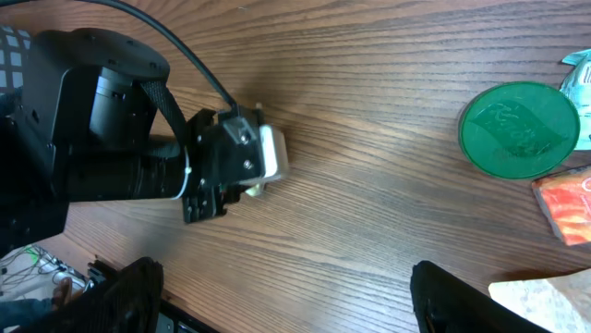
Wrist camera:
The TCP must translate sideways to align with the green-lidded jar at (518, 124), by 14.9 cm to the right.
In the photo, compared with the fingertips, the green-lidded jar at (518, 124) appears higher.
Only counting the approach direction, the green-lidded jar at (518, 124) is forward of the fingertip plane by 11.9 cm.
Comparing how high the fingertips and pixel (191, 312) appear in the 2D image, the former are higher.
